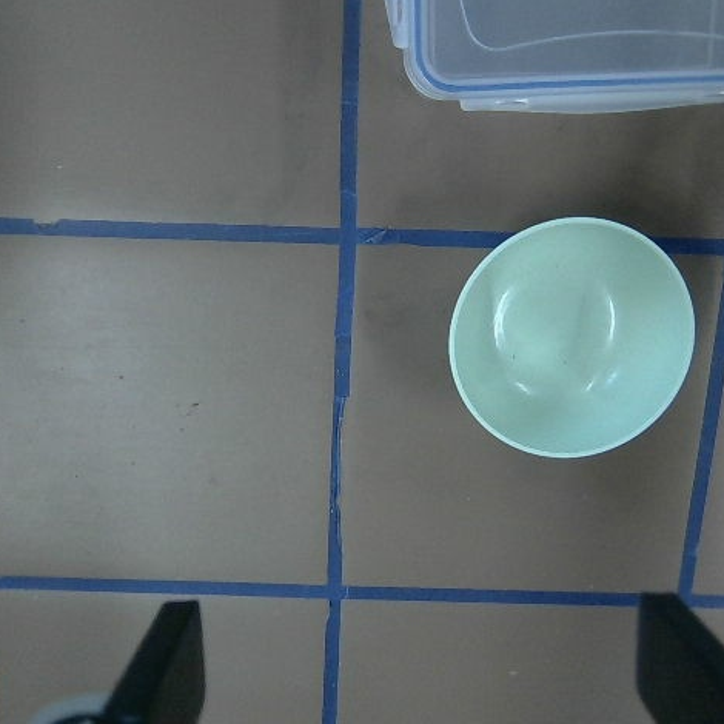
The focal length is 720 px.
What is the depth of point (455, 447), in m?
0.47
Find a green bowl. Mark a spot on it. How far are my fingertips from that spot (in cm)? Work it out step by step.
Where the fingertips would meet: at (414, 612), depth ≈ 16.0 cm
Green bowl: at (572, 336), depth ≈ 44.7 cm
Ahead = object depth - fingertip depth = 44.7 - 16.0 = 28.7 cm
Right of the fingertips ≈ 11.9 cm
Down from the fingertips ≈ -6.9 cm
Straight-line distance = √(ahead² + right² + down²) = √(28.7² + 11.9² + (-6.9)²) = 31.8 cm
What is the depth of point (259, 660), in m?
0.50
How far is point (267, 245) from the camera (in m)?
0.44
